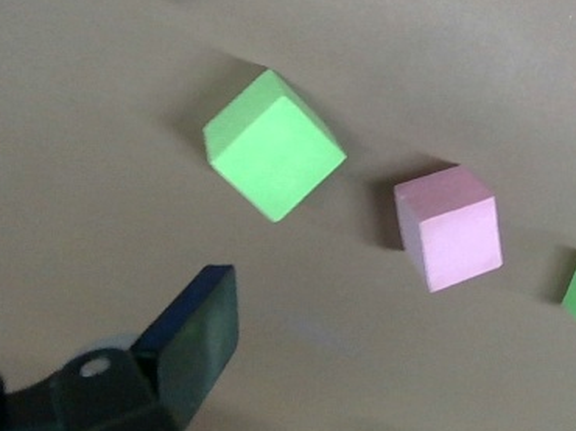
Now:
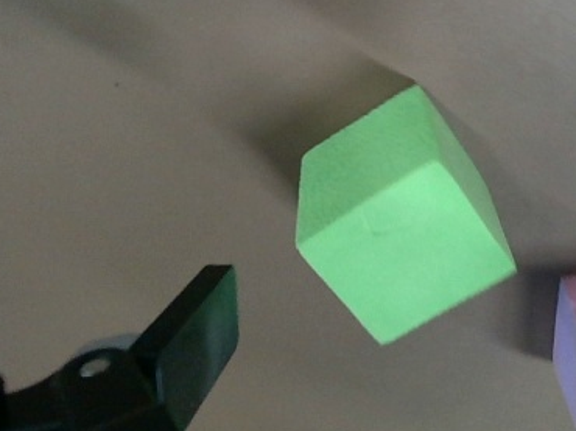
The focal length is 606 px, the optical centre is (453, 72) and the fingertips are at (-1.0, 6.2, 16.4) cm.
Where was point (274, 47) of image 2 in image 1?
[173, 59]
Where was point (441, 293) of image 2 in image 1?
[306, 180]
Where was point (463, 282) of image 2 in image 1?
[318, 171]
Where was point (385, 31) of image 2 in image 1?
[242, 39]
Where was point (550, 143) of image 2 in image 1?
[362, 94]
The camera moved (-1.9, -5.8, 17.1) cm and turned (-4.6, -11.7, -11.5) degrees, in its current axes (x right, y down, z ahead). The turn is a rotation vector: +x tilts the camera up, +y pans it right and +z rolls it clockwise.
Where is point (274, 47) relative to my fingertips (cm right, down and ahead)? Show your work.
In image 1: (173, 59)
Lens distortion: small
Without the rotation = (173, 59) rotated by (4.6, 11.7, 11.5) degrees = (322, -28)
Shift in y = -28 - 47 = -75 px
Pixels from centre = -28 - 72 = -100 px
Depth = (focal length * move down - pixels from centre * move ahead) / shift = (606 * (-5.8) - (-100) * 17.1) / (-75) = (-3514.8 - (-1710)) / (-75) = -1804.8 / (-75) = 24.1 cm
Right of the camera = (x - centre x) * depth / focal length = (274 - 453) * 24.1 / 606 = -7.1 cm
Down from the camera = (y - centre y) * depth / focal length = (47 - 72) * 24.1 / 606 = -1.0 cm
Offset = (right, down, depth) - fingertips = (-7.1, -1.0, 24.1) - (-1.0, 6.2, 16.4) = (-6.1, -7.2, 7.7) cm
Between the fingers? no
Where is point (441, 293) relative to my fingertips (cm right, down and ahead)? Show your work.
In image 1: (306, 180)
Lens distortion: small
Without the rotation = (306, 180) rotated by (4.6, 11.7, 11.5) degrees = (420, 110)
Shift in y = 110 - 293 = -183 px
Pixels from centre = 110 - 72 = 38 px
Depth = (focal length * move down - pixels from centre * move ahead) / shift = (606 * (-5.8) - 38 * 17.1) / (-183) = (-3514.8 - 649.8) / (-183) = -4164.6 / (-183) = 22.8 cm
Right of the camera = (x - centre x) * depth / focal length = (441 - 453) * 22.8 / 606 = -0.5 cm
Down from the camera = (y - centre y) * depth / focal length = (293 - 72) * 22.8 / 606 = 8.3 cm
Offset = (right, down, depth) - fingertips = (-0.5, 8.3, 22.8) - (-1.0, 6.2, 16.4) = (0.5, 2.1, 6.4) cm
Between the fingers? no
